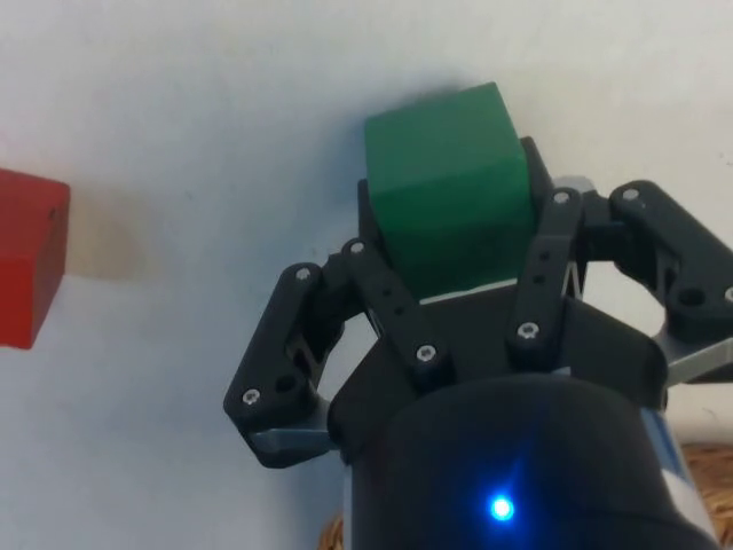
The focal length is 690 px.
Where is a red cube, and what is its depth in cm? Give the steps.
Position in the image: (34, 203)
Endpoints: (34, 177), (34, 339)
Size in pixels = 339 - 177 = 162 px
Physical size ≈ 6.4 cm
Depth = focal length * physical size / size in pixels = 690 * 6.4 / 162 = 27.3 cm
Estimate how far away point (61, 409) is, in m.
0.37
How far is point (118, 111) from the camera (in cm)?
26.8
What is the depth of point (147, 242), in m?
0.31
